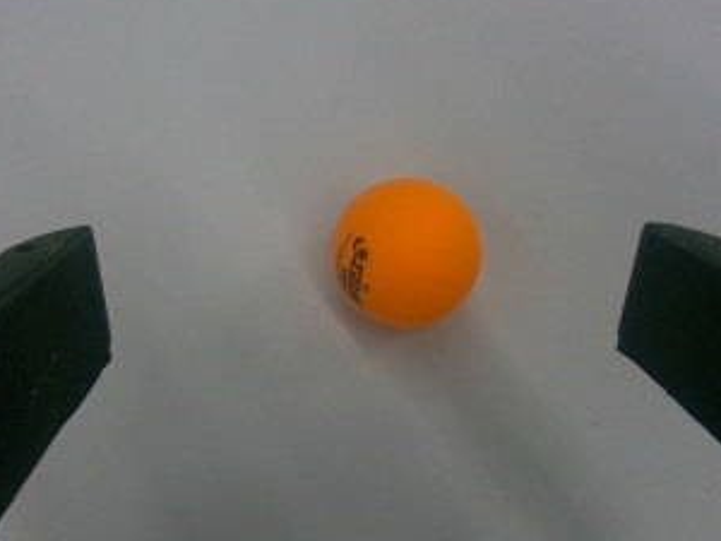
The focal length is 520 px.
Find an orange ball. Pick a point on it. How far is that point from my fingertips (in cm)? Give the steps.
Where the fingertips would meet: at (367, 282), depth: about 11.2 cm
Orange ball: at (407, 253), depth: about 12.7 cm
Forward = object depth - fingertip depth = 12.7 - 11.2 = 1.5 cm
Right of the fingertips: about 1.1 cm
Down from the fingertips: about -0.6 cm
Straight-line distance = sqrt(forward^2 + right^2 + down^2) = sqrt(1.5^2 + 1.1^2 + (-0.6)^2) = 2.0 cm
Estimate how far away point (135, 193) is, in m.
0.17
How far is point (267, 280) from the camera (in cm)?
16.5
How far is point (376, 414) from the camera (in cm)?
15.5
